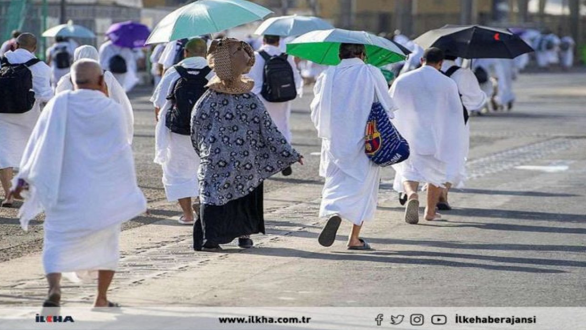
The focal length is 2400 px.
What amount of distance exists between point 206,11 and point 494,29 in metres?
5.28

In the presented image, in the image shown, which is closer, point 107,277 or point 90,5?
point 107,277

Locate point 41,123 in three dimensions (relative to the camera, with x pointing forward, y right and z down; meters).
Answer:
(13.93, -1.46, -0.24)

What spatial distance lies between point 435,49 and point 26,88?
4160 millimetres

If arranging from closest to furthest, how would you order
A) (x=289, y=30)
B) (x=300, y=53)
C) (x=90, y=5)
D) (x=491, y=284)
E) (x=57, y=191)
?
(x=57, y=191)
(x=491, y=284)
(x=300, y=53)
(x=289, y=30)
(x=90, y=5)

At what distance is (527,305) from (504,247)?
4739 millimetres

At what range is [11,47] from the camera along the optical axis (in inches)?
994

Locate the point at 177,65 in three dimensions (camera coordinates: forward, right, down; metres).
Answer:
(20.96, -1.00, -0.86)

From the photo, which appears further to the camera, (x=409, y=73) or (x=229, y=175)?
(x=409, y=73)

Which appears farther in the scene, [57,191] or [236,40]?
[236,40]

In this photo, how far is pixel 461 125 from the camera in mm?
22816

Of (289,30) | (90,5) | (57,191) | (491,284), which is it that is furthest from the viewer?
(90,5)

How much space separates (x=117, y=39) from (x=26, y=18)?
5.00m

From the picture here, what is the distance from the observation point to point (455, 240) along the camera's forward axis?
66.5ft

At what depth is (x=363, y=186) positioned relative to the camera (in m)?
19.0

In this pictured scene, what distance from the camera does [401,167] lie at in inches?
894

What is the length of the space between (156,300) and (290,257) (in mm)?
3413

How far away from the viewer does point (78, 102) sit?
45.4 ft

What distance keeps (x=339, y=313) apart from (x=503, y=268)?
3.47 metres

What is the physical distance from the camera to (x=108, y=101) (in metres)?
14.0

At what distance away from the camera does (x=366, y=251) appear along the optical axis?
62.2ft

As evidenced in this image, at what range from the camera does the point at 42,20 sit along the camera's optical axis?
51.4 meters

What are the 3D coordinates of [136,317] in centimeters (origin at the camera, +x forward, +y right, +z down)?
(1393, -91, 88)
